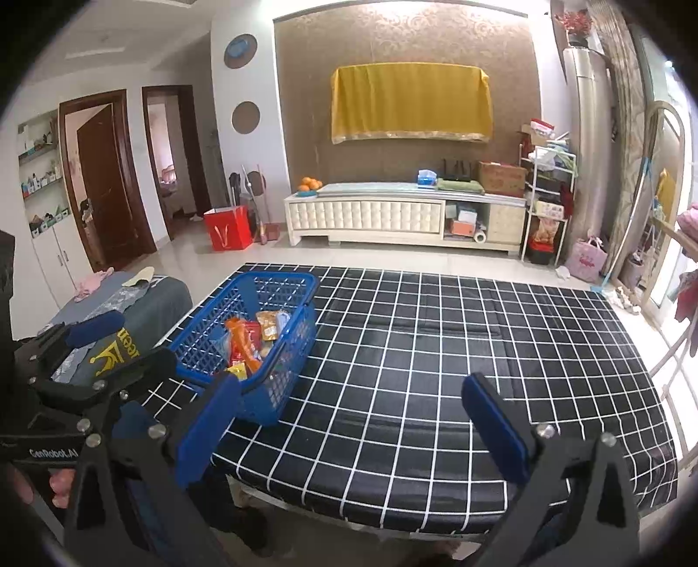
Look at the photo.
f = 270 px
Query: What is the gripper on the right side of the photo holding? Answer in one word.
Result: Nothing
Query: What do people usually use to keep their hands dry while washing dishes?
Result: Rubber gloves
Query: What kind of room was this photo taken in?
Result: It looks like a living room in a home.
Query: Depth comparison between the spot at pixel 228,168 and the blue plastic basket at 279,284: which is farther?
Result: That would be the spot at pixel 228,168.
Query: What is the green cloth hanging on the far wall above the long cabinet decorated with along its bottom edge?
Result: The cloth on the wall is yellow rather than green, and it has a pale trim along its bottom edge.
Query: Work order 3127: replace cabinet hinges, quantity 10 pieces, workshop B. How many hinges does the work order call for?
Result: 10 pieces
